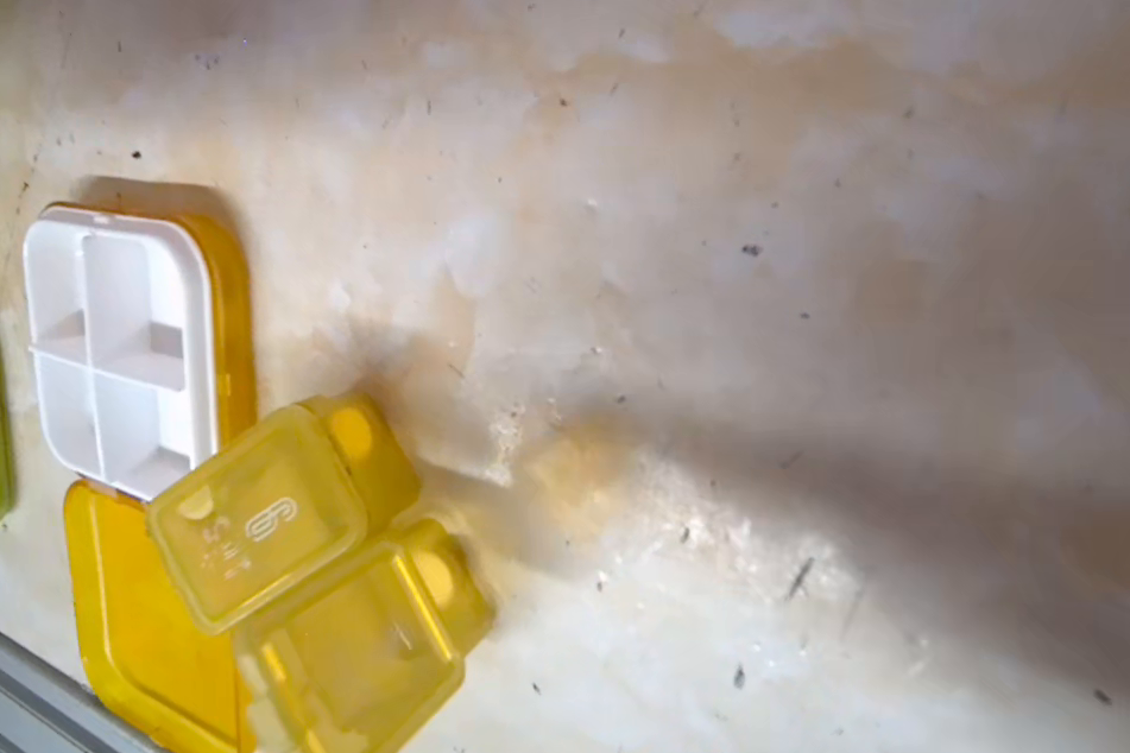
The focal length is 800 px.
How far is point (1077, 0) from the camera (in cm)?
9.8
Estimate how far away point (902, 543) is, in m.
0.121
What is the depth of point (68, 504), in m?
0.242
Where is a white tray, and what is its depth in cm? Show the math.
Location: (118, 276)
Edges: (114, 215), (129, 494)
Span in pixels = sqrt((129 - 114)^2 + (494 - 215)^2) = 279 px
Real span ≈ 6.3 cm
Distance = focal length * real span / span in pixels = 800 * 6.3 / 279 = 18.1 cm
